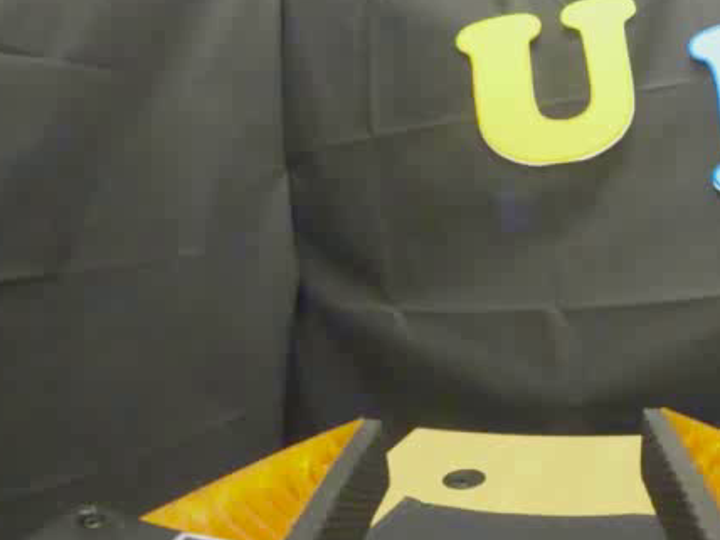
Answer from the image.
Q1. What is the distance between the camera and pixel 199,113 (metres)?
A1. 1.187

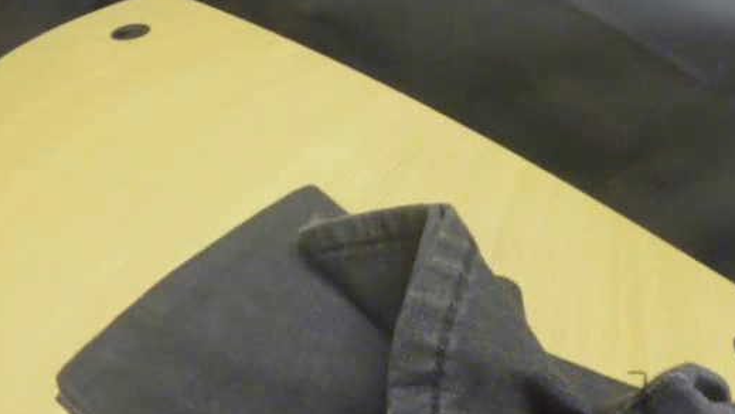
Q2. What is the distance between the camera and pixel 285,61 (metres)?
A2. 0.561

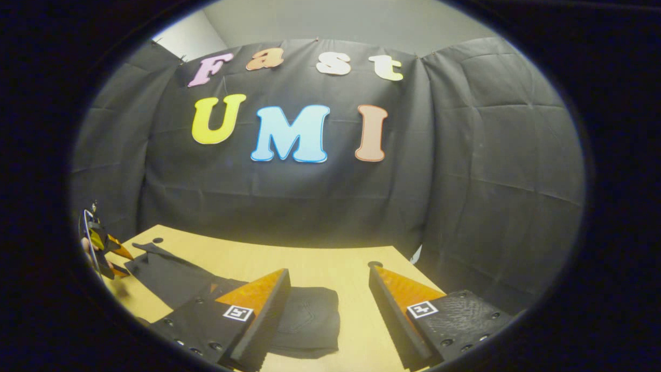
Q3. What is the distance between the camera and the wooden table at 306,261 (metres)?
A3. 0.599

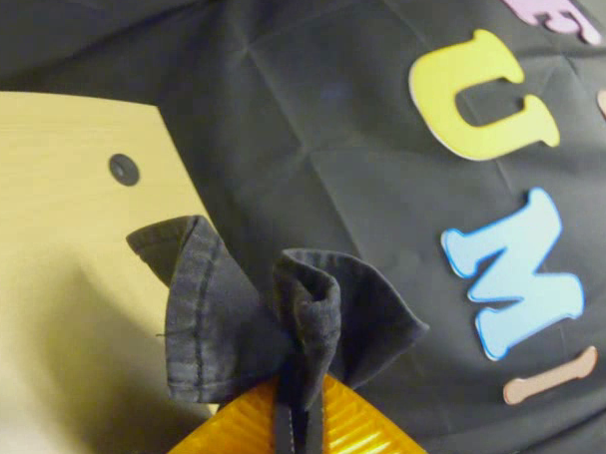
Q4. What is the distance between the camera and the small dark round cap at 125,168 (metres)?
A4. 0.438

